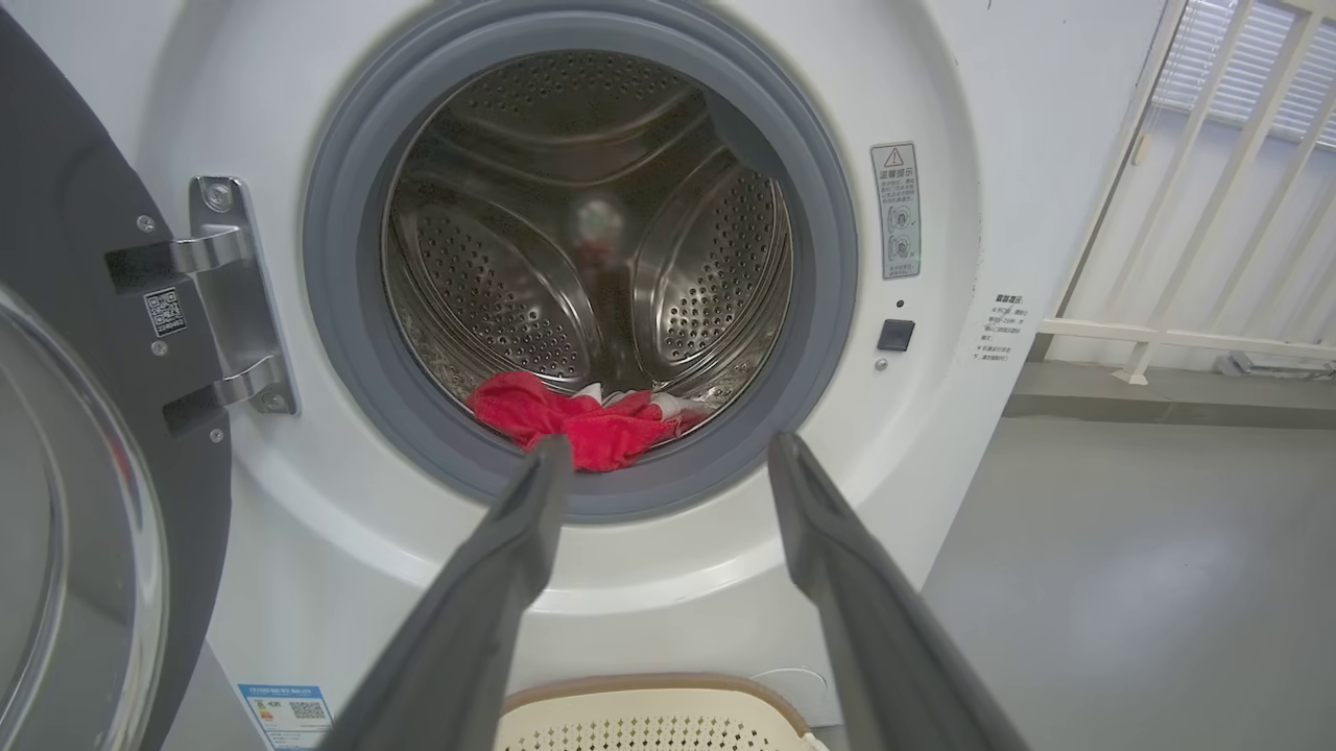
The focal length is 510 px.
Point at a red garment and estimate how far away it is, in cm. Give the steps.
Pixel: (610, 431)
Edge pixels: (469, 406), (665, 438)
Size in pixels = sqrt((665 - 469)^2 + (438 - 406)^2) = 199 px
True size ≈ 17.0 cm
Distance from the camera = focal length * true size / size in pixels = 510 * 17.0 / 199 = 43.6 cm
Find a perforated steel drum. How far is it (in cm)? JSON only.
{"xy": [591, 241], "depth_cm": 64.2}
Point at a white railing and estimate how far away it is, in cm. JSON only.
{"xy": [1222, 285], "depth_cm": 142.3}
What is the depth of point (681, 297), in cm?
68.0
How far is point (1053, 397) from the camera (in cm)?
135.9
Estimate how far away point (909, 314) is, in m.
0.34
